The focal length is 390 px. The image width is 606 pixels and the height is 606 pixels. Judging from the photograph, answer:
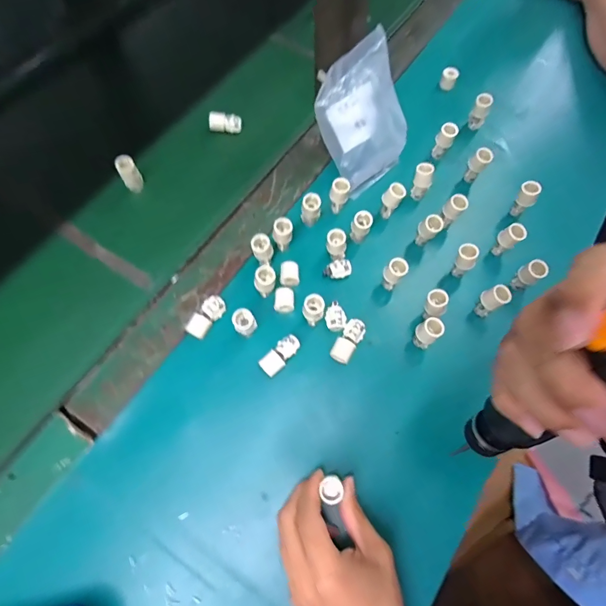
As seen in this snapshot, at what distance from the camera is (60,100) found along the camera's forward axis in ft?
2.059

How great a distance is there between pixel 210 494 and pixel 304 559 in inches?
4.05

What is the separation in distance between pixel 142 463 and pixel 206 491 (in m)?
0.063

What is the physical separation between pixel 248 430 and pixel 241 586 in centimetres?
11.9

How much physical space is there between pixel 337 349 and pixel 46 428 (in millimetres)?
279

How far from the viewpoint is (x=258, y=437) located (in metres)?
0.356

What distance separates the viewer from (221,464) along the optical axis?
0.346 m

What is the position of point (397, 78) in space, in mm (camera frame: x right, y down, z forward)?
(133, -315, 547)

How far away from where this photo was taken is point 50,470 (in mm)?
344

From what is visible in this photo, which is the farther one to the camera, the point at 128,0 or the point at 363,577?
the point at 128,0

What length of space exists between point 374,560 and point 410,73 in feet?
1.910

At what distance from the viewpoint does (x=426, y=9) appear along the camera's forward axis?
0.584m

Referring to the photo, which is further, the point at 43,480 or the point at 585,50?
the point at 585,50

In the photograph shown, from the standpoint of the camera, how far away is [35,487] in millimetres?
340

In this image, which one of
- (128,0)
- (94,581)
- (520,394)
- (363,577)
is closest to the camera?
(520,394)

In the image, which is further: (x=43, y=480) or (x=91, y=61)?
(x=91, y=61)

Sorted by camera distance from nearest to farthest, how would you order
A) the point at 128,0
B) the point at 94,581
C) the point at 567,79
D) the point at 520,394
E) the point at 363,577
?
the point at 520,394 → the point at 363,577 → the point at 94,581 → the point at 567,79 → the point at 128,0

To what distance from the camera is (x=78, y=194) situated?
0.667 meters

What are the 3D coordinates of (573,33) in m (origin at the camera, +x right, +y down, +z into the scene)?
(0.391, -0.390, 0.564)

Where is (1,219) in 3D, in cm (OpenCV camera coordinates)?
(-44.0, -12.2, 56.9)

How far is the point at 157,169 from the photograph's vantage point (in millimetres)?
505

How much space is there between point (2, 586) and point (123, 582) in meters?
0.095

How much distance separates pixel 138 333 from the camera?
1.286ft
